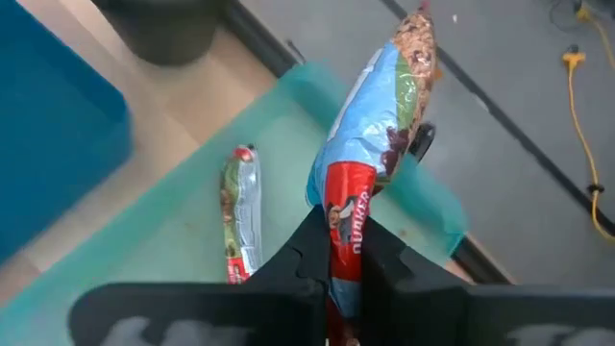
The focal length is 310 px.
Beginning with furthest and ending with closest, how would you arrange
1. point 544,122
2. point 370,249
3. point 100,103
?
1. point 544,122
2. point 100,103
3. point 370,249

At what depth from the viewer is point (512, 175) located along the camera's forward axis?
1.537 meters

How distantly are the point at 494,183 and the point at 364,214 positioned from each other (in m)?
1.671

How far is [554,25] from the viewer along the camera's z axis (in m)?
1.929

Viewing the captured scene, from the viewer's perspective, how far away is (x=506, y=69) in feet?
5.574

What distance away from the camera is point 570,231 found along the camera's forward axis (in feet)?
5.127

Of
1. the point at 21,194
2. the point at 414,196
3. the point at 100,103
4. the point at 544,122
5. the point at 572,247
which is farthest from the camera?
the point at 544,122

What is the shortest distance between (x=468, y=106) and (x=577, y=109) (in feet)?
2.640

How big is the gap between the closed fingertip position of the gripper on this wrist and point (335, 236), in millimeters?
31

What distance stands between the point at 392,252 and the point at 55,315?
0.247 metres

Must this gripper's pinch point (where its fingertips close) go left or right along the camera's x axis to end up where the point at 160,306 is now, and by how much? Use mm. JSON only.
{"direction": "left", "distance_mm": 27}

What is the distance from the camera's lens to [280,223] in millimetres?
271

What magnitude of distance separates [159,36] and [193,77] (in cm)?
5.3

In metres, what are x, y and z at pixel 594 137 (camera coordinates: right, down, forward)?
(1.671, -0.201, 1.786)

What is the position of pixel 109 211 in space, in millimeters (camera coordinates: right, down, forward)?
(-148, 30, 233)

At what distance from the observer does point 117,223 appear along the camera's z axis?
0.764 feet

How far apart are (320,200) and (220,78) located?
22.8 centimetres

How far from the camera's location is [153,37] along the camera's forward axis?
0.231 meters

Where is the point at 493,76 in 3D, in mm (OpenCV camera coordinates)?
(1005, -515, 1654)

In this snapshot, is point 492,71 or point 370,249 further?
point 492,71

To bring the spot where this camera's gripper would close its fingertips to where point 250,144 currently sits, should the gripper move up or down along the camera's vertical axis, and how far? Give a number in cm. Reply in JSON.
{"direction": "up", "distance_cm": 4.2}

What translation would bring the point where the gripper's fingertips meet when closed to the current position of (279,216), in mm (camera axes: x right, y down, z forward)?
(-34, 20, 163)

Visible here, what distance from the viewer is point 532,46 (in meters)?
1.813

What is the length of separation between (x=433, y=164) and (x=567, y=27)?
1.509 m

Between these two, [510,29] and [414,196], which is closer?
[414,196]

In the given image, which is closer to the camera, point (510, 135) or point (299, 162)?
point (299, 162)

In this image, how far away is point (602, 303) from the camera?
0.110 ft
